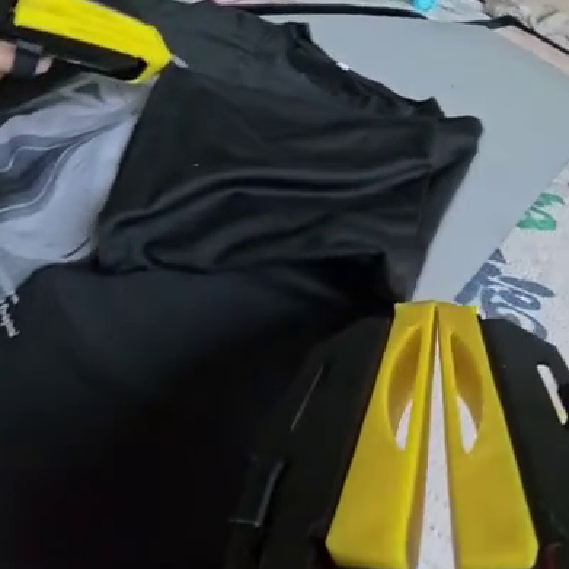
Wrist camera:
i need the depth for point column 562, row 156 -> 73.2cm
Can you tell if point column 165, row 21 is more than 40cm away from the camera? (Y/N) -> Y
Along the viewing direction, how far away is point column 517, row 10? -> 200.0cm
Distance of point column 227, row 475 from the lens? -> 27.1cm
How far back from the lens is point column 430, row 6? -> 158.5cm
How far from point column 562, row 156 is point column 246, row 427? -> 85.3cm
I'm trying to figure out if point column 560, row 252 or point column 246, row 427 is closer to the camera. Which? -> point column 246, row 427
